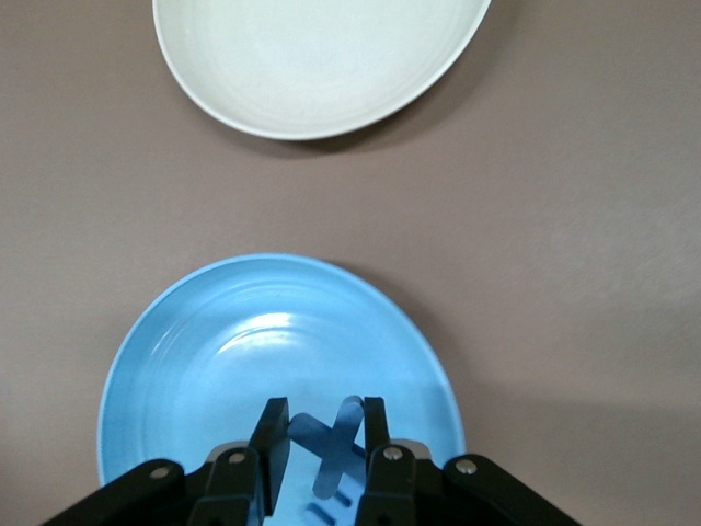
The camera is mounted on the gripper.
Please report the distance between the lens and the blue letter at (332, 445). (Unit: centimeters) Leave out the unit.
16.3
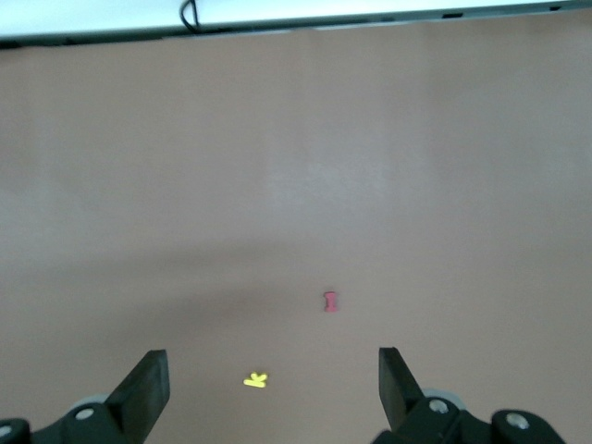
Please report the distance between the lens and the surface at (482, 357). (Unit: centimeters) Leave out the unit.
60.6
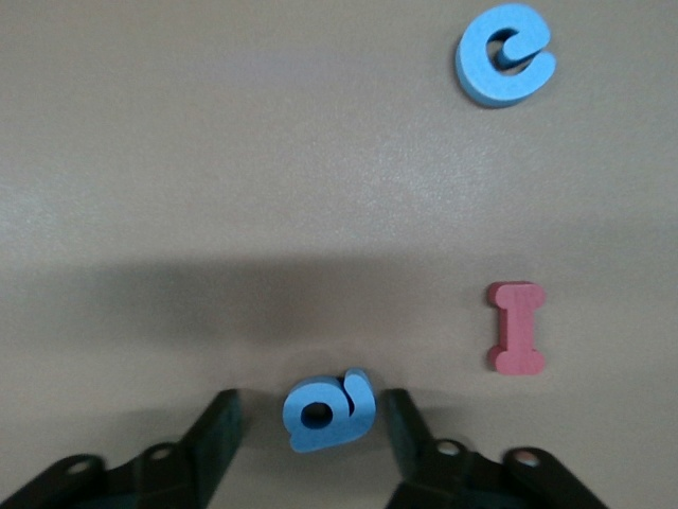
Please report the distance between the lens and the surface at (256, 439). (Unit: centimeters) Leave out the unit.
14.9
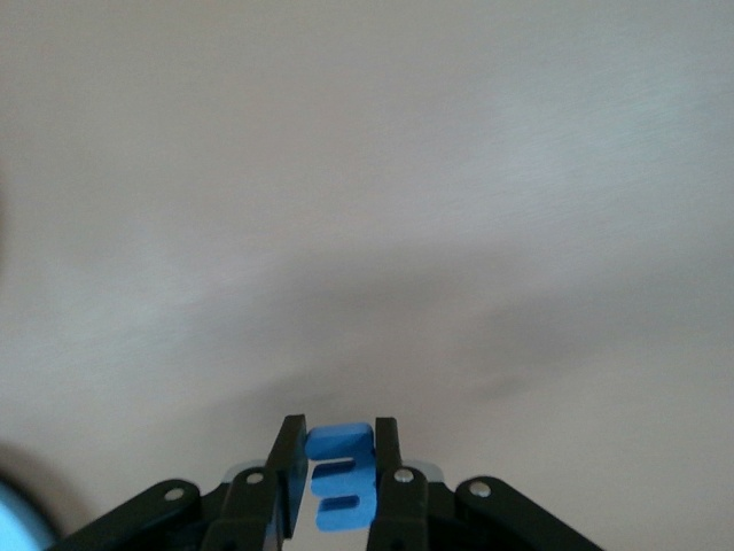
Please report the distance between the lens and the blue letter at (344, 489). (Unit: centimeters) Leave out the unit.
14.9
